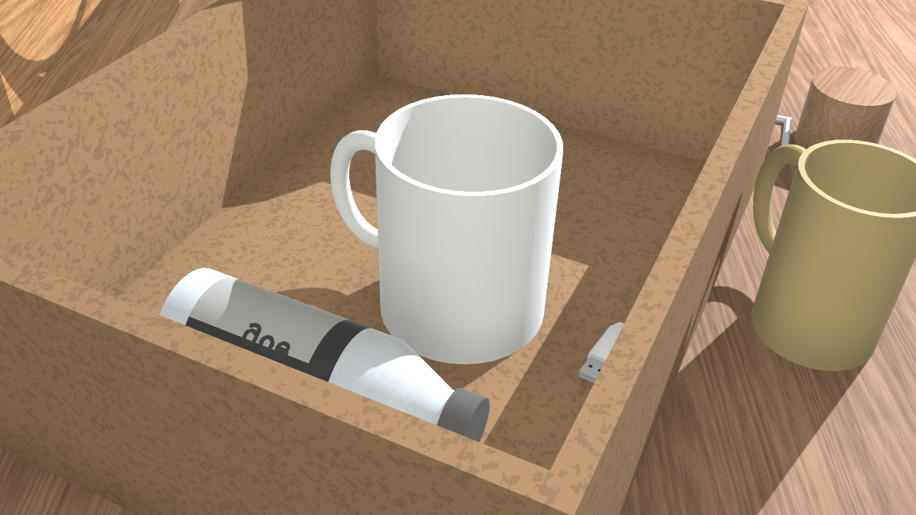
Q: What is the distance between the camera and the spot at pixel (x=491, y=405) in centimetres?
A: 44.8 cm.
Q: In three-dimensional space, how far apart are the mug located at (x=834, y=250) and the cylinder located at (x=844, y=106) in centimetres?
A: 21.0 cm.
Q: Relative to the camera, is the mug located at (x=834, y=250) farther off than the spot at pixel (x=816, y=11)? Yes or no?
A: No.
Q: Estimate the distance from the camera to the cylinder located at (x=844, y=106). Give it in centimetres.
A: 60.4 cm.
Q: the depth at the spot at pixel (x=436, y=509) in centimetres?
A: 29.1 cm.
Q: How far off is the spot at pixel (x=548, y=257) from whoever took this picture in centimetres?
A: 46.2 cm.
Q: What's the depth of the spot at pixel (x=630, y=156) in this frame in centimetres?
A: 62.4 cm.
